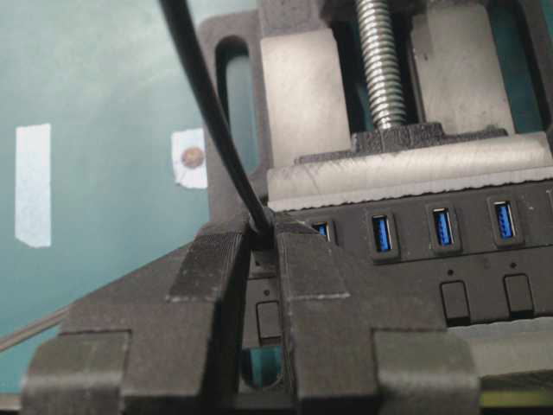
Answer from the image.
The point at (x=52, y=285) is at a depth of 26.1 cm.
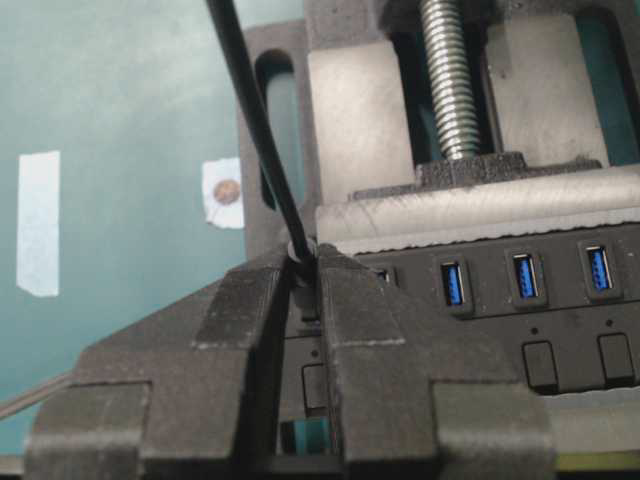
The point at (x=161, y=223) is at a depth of 26.3 cm.
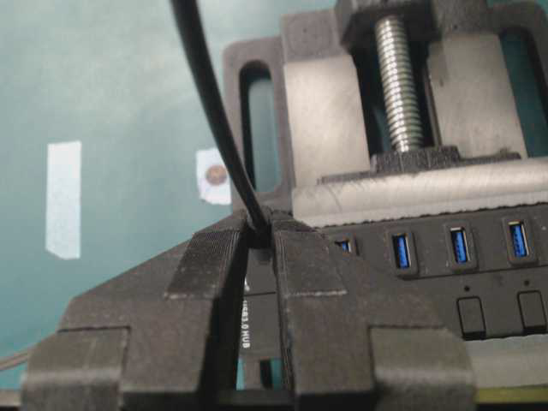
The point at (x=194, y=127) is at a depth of 28.8 cm.
